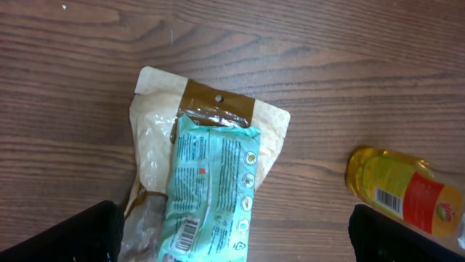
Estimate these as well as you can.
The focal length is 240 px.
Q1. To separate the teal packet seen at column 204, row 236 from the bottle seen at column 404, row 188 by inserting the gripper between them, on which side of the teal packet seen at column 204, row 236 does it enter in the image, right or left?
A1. right

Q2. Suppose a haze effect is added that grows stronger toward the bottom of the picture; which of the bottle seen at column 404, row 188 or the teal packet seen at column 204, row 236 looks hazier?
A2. the teal packet

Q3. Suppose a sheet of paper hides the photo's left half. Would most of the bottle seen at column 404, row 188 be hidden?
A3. no

